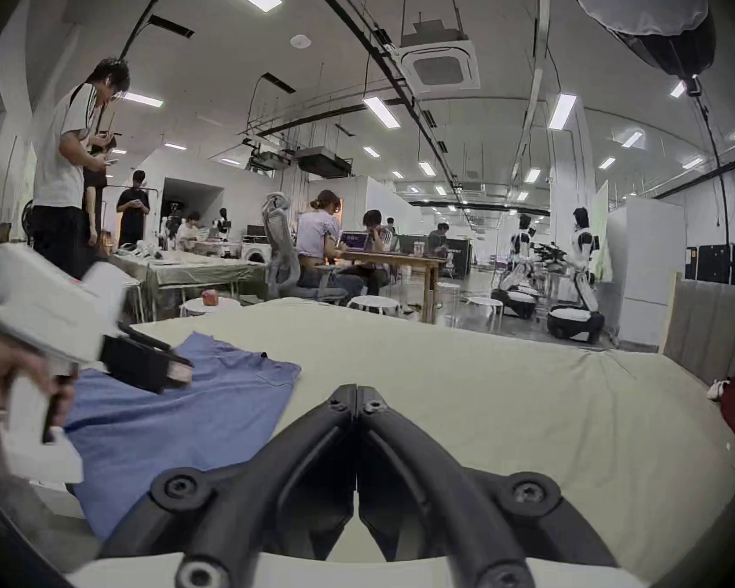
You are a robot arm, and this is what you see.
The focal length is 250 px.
> Depth-wise, the spot at (x=451, y=192) or the spot at (x=444, y=429): which comes first?
the spot at (x=444, y=429)
> camera to the spot at (x=422, y=184) distance pls
7.12 metres
> Please tell me the depth of the spot at (x=438, y=188) as seen from the camera.
7.02 metres
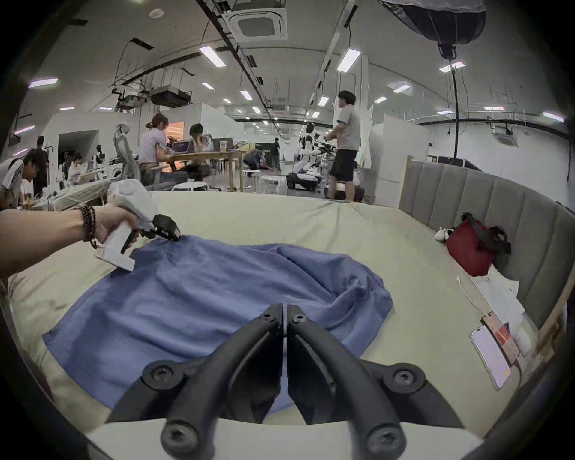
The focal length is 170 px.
> Depth-wise, the spot at (x=271, y=98) or the spot at (x=176, y=135): which comes first?
the spot at (x=176, y=135)
> camera to the spot at (x=235, y=323) distance pls
0.20 metres
> Please tell me the depth of the spot at (x=384, y=143) as seen from the camera.
2.42 metres
